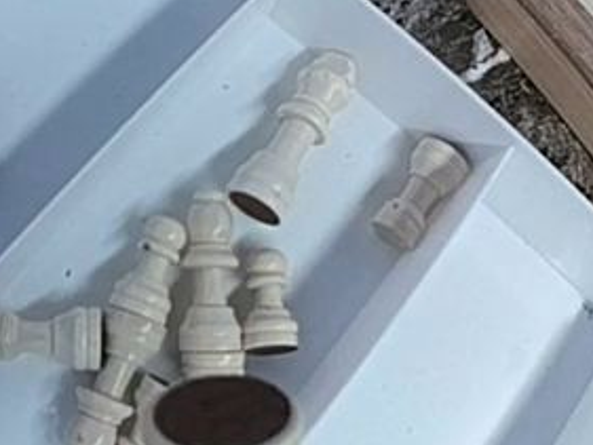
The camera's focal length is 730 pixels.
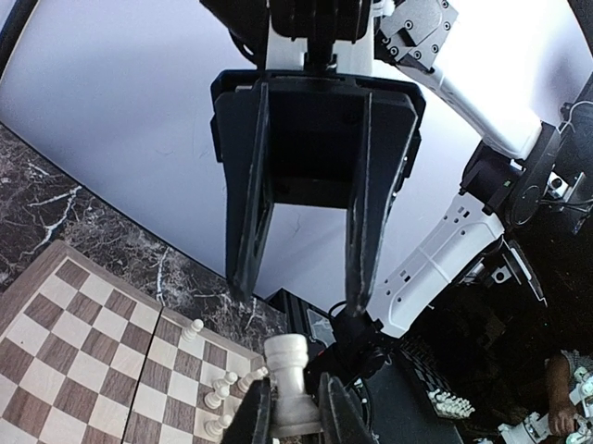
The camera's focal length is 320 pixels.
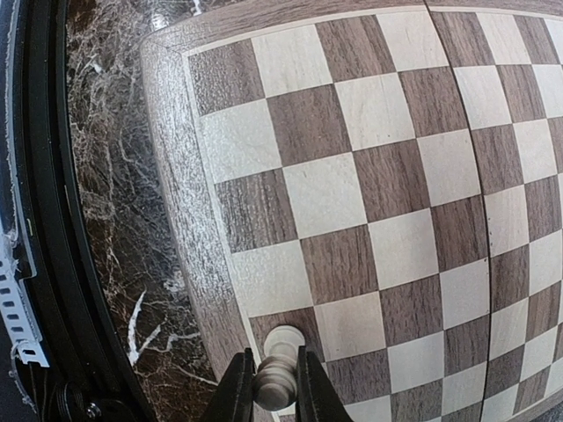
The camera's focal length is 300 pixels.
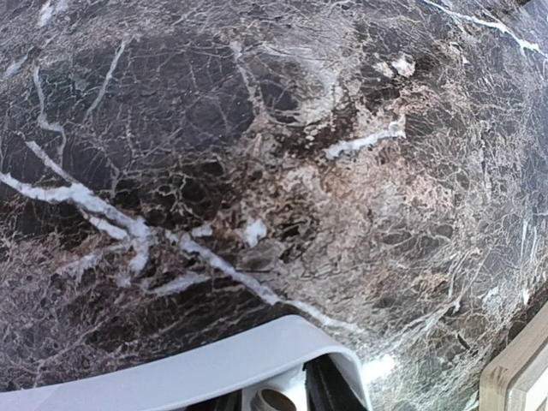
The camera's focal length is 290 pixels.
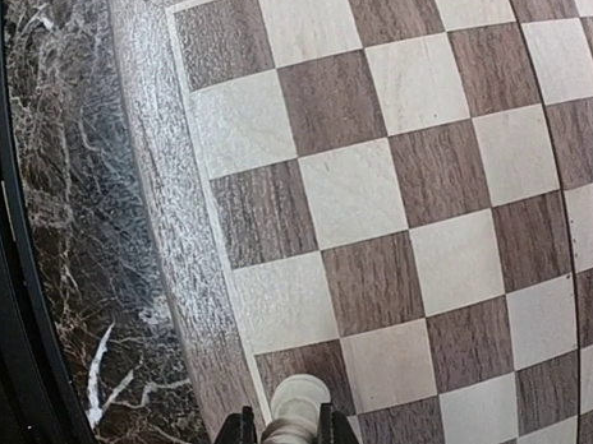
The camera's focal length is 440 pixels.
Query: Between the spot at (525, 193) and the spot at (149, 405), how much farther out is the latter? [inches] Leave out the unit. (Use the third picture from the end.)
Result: 2.1
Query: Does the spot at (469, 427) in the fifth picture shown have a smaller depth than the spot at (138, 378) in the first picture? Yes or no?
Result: yes
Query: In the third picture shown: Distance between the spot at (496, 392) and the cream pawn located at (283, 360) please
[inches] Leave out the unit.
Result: 5.8
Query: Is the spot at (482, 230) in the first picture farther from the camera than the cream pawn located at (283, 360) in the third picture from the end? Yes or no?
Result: yes
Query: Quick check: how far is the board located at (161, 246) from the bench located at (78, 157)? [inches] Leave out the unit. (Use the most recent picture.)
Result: 2.5
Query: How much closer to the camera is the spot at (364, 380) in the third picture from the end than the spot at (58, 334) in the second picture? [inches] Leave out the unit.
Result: 3.2
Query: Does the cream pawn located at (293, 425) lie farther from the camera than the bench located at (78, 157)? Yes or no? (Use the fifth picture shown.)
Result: no
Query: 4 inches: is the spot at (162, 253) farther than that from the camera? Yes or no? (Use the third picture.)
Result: yes
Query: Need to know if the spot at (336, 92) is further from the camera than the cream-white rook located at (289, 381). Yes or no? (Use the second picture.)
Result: yes
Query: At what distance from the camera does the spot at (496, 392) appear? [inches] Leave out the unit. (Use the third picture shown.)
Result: 4.8
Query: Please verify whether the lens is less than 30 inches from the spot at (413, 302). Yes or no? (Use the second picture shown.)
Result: yes
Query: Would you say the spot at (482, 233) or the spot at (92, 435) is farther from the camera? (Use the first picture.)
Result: spot at (482, 233)
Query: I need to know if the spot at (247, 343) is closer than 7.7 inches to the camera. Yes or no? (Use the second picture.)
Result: no
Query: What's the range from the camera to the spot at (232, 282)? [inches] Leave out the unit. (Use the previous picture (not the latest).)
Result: 3.9
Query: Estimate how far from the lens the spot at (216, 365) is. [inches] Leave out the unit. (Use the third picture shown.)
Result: 5.3
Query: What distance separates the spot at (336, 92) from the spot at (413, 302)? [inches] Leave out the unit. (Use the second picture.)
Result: 11.9
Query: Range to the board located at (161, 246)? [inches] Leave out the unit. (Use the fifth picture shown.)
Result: 5.7
